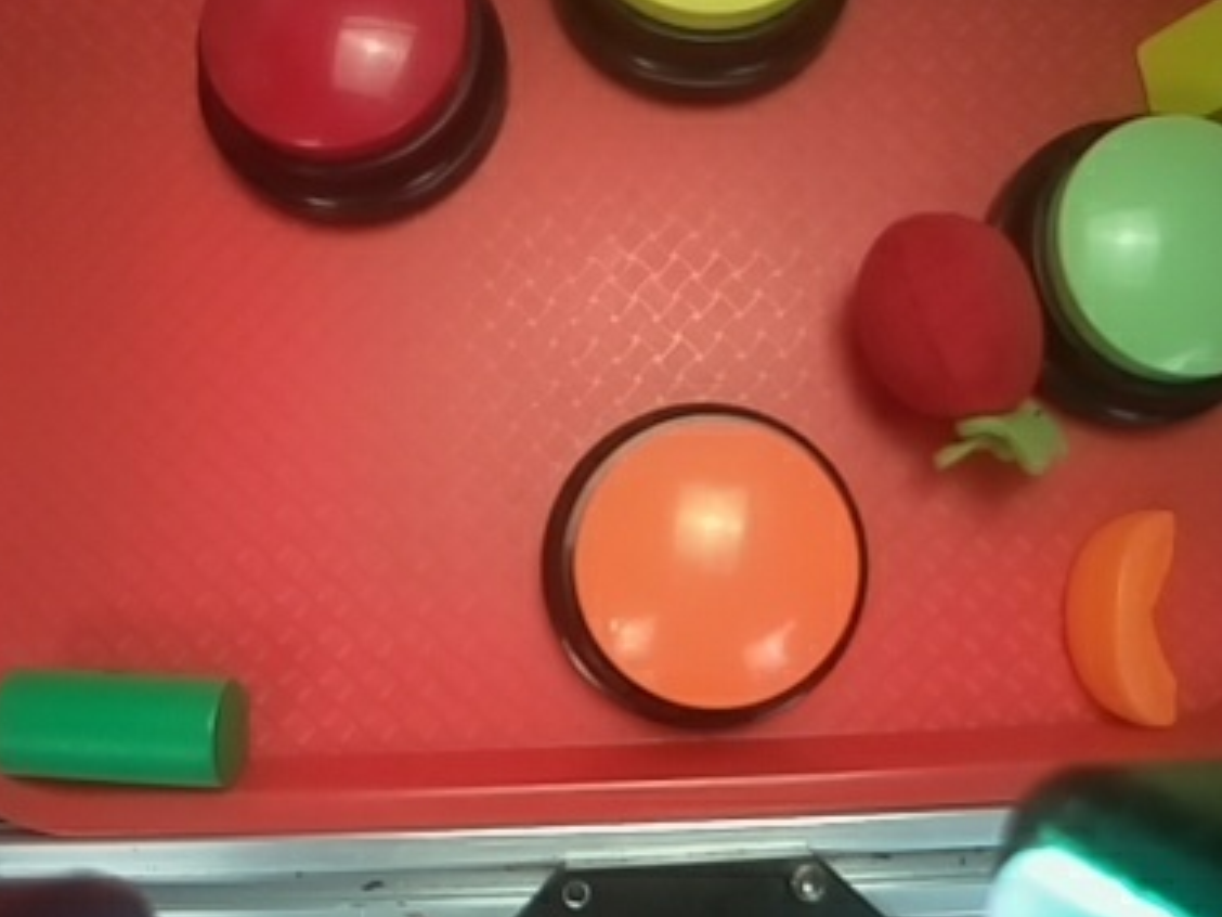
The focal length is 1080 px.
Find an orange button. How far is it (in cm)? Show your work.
Location: (716, 564)
Opposite edges: (544, 565), (866, 565)
Apparent span = 866 - 544 = 322 px
True span ~ 8.1 cm
Depth = focal length * true span / apparent span = 1080 * 8.1 / 322 = 27.2 cm
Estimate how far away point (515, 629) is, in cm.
29.7
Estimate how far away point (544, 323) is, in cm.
30.2
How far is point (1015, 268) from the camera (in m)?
0.267
